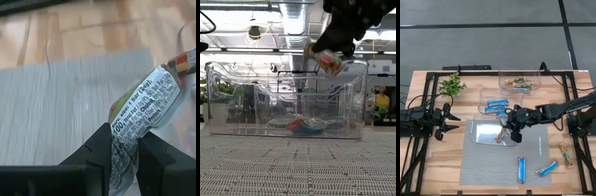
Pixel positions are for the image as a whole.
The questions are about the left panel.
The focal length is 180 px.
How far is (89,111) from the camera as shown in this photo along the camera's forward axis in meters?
0.299

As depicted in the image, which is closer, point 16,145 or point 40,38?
point 16,145

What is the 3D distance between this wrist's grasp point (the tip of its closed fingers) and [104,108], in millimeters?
190

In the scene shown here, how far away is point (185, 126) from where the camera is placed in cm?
25.7

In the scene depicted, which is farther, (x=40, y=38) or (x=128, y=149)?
(x=40, y=38)

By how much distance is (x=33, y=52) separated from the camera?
39.9 cm

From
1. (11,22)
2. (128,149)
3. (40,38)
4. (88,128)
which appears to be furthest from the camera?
(11,22)

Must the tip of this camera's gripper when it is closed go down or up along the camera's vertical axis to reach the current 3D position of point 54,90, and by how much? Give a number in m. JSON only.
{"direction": "up", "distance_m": 0.034}

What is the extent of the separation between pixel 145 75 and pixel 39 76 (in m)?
0.206

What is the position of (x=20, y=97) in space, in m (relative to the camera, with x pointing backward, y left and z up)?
(-0.339, 0.147, 0.001)

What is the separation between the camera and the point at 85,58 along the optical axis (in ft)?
1.196

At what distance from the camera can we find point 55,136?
286 millimetres

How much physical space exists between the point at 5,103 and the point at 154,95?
31.8cm

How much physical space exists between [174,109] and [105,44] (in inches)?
12.10

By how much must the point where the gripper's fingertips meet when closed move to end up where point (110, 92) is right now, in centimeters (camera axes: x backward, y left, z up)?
(-20.4, -0.8, 2.8)

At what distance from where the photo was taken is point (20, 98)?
338mm

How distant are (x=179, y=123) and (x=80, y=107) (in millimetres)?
160

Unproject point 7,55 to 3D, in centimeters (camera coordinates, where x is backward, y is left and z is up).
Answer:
(-41.0, 20.7, 9.6)

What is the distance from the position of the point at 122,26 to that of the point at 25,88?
24.8 cm

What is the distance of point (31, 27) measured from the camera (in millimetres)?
453

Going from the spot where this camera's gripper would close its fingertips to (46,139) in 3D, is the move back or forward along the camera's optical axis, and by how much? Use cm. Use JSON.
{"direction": "forward", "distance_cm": 17.7}

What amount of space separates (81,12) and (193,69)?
1.365 ft

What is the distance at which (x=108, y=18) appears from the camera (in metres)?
0.421

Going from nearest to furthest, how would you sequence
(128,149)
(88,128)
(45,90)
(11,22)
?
(128,149) < (88,128) < (45,90) < (11,22)

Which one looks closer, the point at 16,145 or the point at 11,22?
the point at 16,145

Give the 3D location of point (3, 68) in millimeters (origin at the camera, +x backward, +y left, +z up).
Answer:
(-388, 204, 63)

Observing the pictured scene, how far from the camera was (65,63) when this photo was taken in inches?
14.41
